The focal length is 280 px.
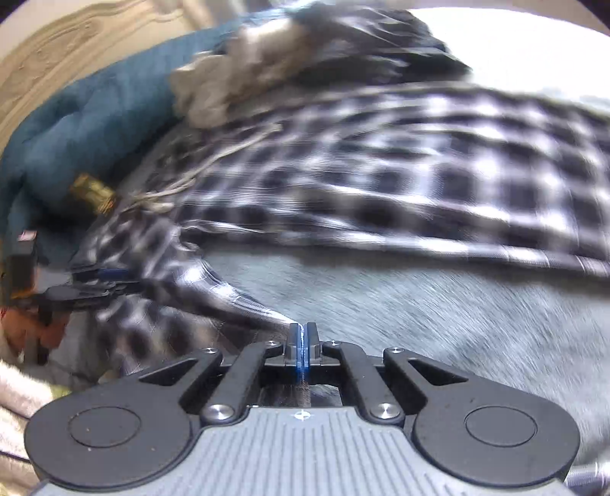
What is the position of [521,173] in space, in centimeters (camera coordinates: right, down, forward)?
(19.7, -8.0, 19.2)

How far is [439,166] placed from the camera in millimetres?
235

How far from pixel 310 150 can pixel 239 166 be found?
11.0 centimetres

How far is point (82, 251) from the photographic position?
0.56 meters

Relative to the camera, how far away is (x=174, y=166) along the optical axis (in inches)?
18.53

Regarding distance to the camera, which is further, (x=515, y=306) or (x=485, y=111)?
(x=485, y=111)

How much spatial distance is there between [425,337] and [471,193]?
0.13 metres

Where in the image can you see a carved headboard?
[76,50]

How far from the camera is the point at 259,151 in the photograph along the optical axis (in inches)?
14.81

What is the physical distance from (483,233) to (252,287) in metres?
0.20

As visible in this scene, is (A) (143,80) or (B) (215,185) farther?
(A) (143,80)

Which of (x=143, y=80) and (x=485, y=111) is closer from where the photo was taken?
(x=485, y=111)

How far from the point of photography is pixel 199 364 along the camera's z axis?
0.254ft

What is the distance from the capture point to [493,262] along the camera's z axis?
0.568 feet

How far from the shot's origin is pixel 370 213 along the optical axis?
240mm

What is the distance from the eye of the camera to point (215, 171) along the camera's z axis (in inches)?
15.41

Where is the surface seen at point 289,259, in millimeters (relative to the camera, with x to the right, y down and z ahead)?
(-13, -2, 256)

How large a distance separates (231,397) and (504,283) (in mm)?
188

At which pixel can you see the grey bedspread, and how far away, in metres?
(438, 305), 0.180 metres
